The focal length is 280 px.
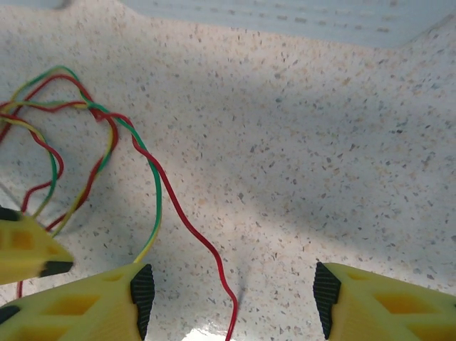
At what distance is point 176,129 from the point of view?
0.198 meters

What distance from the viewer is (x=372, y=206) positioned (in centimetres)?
16.1

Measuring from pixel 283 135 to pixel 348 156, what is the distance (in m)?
0.041

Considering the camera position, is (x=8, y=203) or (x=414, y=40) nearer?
(x=414, y=40)

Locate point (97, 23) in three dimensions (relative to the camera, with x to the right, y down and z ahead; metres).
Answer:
(-0.109, -0.126, 0.230)

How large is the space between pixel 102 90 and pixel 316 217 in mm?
185

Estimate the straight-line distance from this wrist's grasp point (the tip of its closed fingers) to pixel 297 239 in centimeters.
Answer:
8.5

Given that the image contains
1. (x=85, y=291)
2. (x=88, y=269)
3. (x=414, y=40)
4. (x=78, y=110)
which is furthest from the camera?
(x=78, y=110)

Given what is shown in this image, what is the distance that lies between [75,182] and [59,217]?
0.028 m

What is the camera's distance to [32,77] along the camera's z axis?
0.783 ft

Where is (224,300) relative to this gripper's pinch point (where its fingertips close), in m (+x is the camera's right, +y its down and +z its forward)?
(-0.004, 0.044, 0.079)

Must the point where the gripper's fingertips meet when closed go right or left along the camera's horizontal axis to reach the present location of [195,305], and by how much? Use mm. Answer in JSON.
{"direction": "left", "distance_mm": 23}

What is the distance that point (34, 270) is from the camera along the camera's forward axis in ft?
0.465

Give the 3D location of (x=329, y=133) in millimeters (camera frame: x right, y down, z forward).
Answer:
(62, -25, 173)

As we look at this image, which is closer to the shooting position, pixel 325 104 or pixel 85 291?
pixel 85 291

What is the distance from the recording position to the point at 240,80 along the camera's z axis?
19.2 centimetres

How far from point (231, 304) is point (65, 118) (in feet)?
0.628

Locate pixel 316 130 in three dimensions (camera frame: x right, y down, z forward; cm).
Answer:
(5.5, -2.7, 17.5)

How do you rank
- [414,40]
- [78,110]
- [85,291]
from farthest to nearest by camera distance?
[78,110] > [414,40] > [85,291]

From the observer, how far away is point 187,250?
183mm

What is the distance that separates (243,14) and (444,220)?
17.9cm

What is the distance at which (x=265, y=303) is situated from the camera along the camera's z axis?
16.6cm

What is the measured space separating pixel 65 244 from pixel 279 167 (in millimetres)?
166

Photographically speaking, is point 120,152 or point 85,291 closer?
point 85,291

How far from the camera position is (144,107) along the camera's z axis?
20.7 centimetres

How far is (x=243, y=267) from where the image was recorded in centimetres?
17.3

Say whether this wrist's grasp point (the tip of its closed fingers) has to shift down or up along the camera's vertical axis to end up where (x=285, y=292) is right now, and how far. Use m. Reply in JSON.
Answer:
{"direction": "down", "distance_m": 0.036}
